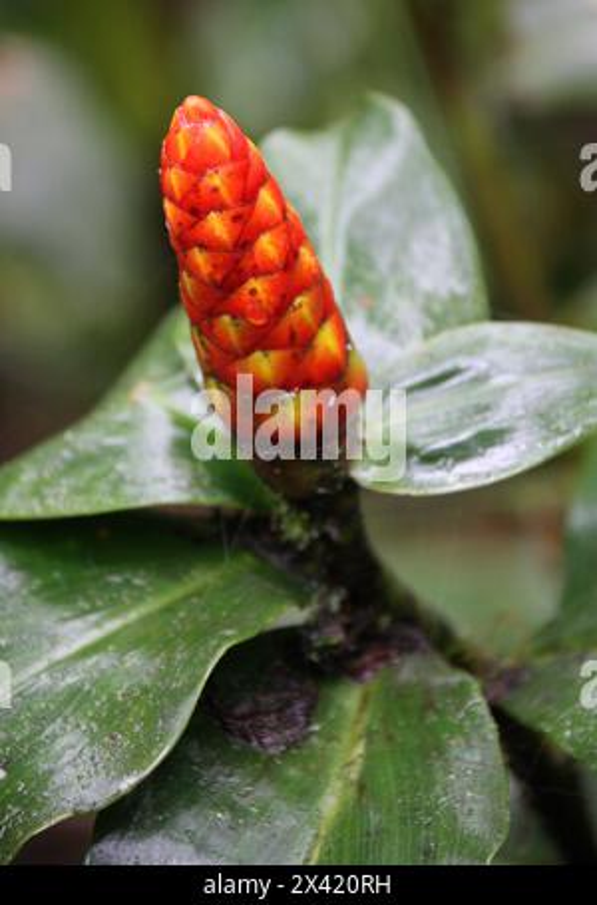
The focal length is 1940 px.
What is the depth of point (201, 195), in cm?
42.7
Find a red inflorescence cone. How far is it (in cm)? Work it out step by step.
Pixel: (249, 265)
Edge pixels: (182, 106), (297, 424)
Apparent size = sqrt((297 - 182)^2 + (424 - 106)^2) = 338 px
Real size: about 7.7 cm
Depth = focal length * real size / apparent size = 1940 * 7.7 / 338 = 44.2 cm
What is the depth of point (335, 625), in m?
0.509
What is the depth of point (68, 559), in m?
0.505
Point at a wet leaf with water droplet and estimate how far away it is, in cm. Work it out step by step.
Pixel: (331, 782)
Edge pixels: (100, 826), (498, 750)
Apparent size = sqrt((498 - 100)^2 + (826 - 750)^2) = 405 px
Real size: about 9.8 cm
Depth = focal length * real size / apparent size = 1940 * 9.8 / 405 = 46.9 cm
